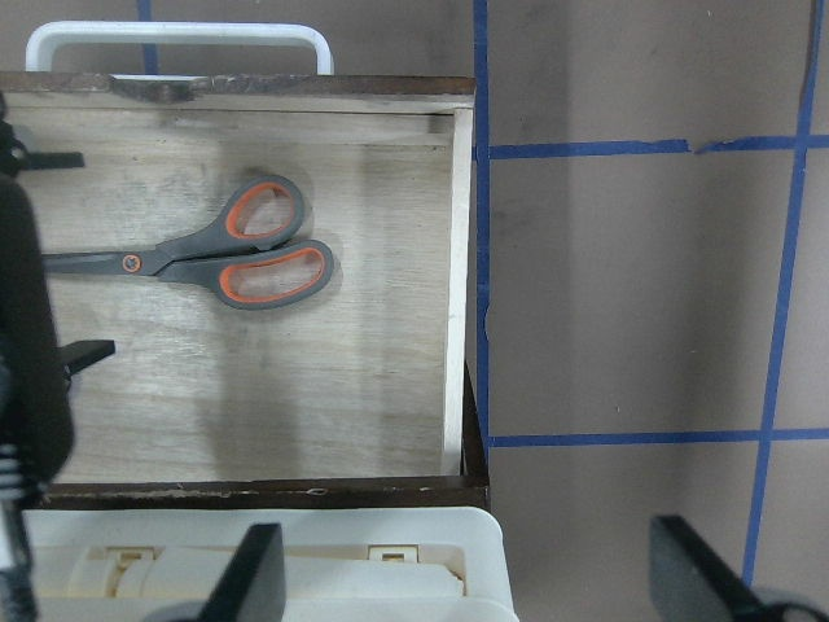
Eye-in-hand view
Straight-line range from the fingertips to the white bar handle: 33.5 cm.
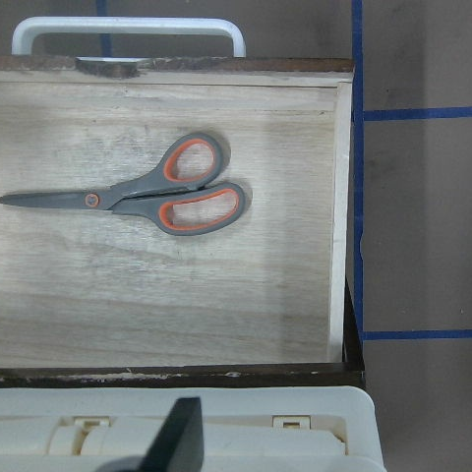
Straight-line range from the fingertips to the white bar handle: 32.8 cm.
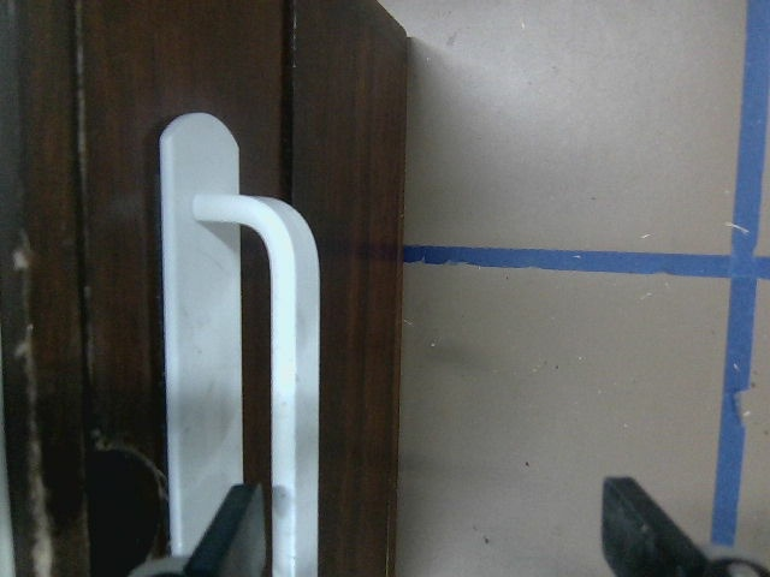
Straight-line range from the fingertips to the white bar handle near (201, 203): 10.1 cm.
